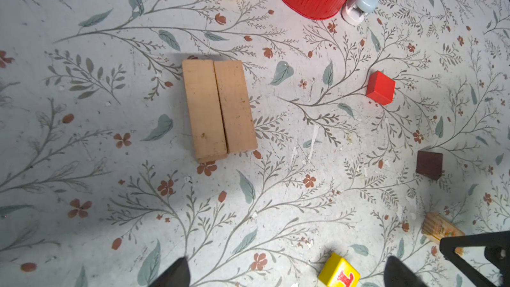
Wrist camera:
Taking the yellow cube near (338,276) as reference, the wooden block near (238,123) appears on the left side in the photo.
Considering only the image's vertical axis, the way the wooden block near (238,123) lies from the yellow cube near (338,276) is up.
